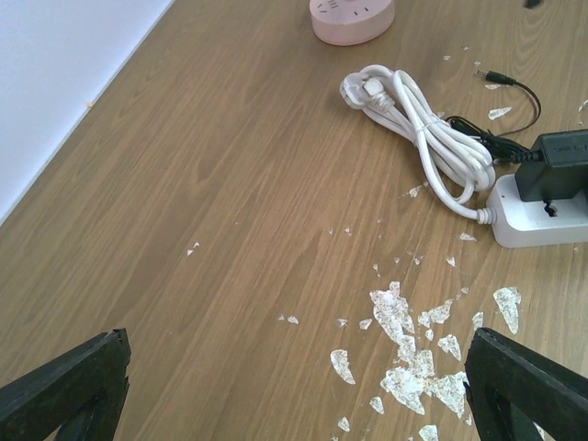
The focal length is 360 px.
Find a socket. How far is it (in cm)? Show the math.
Pixel: (342, 22)
Opposite edges: (312, 22), (391, 22)
Size in the image = 391 − 312 = 79 px
Physical size ≈ 9.2 cm
Depth = focal length × physical size ÷ size in the image = 360 × 9.2 ÷ 79 = 41.9 cm
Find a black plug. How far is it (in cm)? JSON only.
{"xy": [558, 176], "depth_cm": 23.0}
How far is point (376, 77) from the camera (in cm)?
33.3
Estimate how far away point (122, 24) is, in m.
0.535
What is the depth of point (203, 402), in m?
0.282
